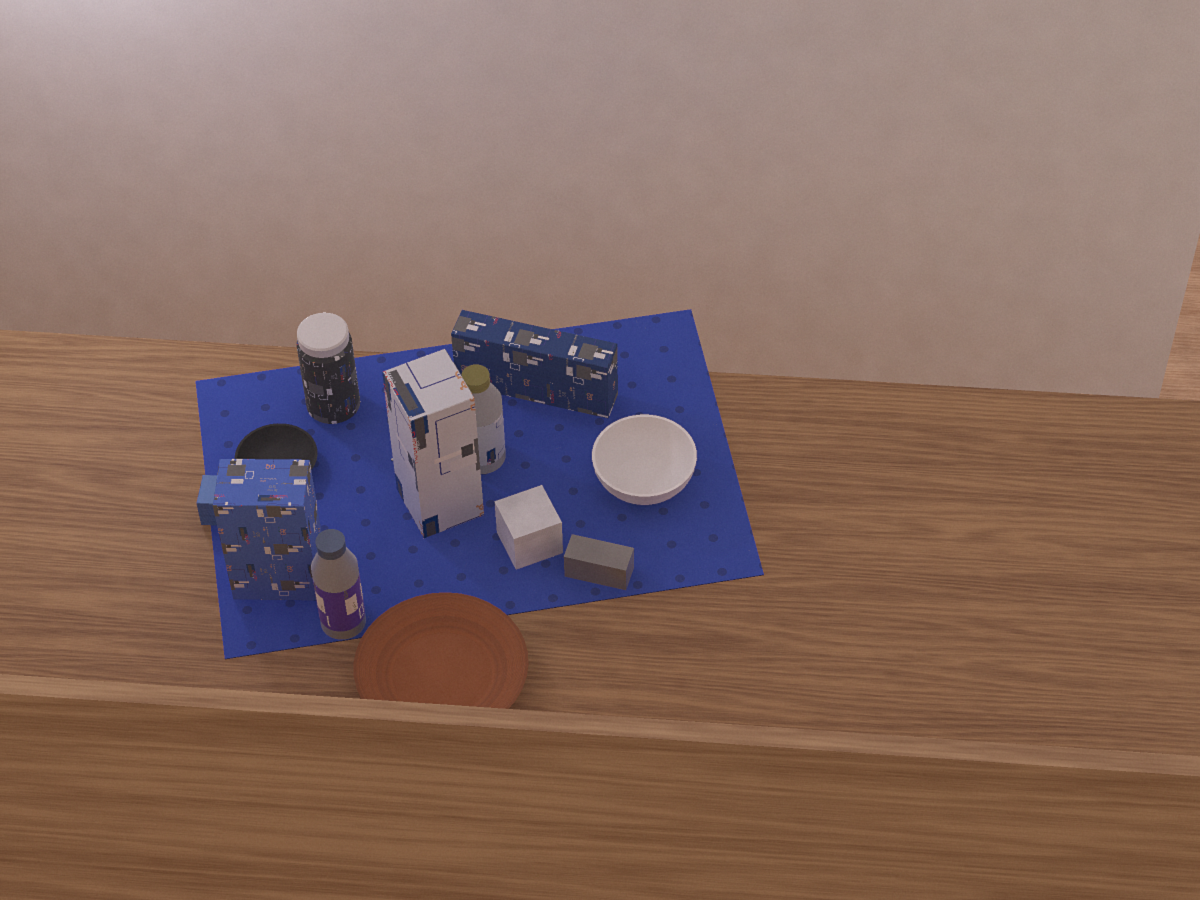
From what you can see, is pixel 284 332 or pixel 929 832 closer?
pixel 929 832

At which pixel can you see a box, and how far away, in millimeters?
(434,442), 2615 millimeters

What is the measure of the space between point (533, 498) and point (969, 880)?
66.0 cm

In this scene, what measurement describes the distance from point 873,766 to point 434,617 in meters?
0.641

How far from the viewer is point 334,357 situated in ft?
9.004

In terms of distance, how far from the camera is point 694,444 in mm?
2748

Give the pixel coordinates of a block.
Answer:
(599, 562)

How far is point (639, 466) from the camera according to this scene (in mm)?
2782

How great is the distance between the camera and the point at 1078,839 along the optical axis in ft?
7.317

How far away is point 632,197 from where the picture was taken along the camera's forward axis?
3.131 metres

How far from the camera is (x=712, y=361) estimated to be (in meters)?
3.361

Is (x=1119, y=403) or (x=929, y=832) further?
(x=1119, y=403)

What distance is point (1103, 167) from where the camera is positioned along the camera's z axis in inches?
118.87

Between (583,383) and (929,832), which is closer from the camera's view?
(929,832)

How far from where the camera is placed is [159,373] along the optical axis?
9.463 feet

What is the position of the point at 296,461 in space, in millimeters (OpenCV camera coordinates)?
(-312, 12, 2586)

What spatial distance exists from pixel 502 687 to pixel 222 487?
1.159ft

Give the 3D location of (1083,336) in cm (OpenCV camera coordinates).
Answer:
(62.7, -14.7, 325.7)

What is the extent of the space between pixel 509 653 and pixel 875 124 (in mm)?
828
